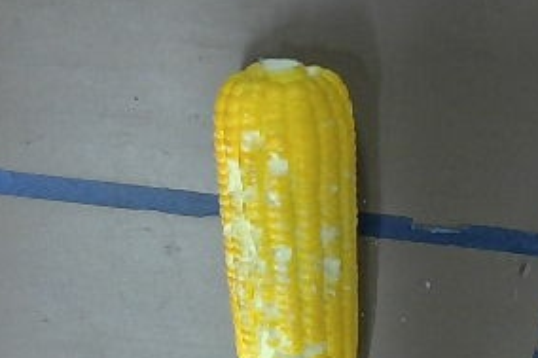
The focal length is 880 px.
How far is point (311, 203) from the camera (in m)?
0.300
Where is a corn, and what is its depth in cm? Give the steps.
Pixel: (285, 127)
Edge pixels: (229, 287), (356, 279)
Apparent span = sqrt((356 - 229)^2 + (287 - 279)^2) = 127 px
Physical span: about 4.6 cm
Depth = focal length * physical span / apparent span = 880 * 4.6 / 127 = 31.9 cm
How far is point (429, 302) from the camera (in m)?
0.359
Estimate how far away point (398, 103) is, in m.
0.331
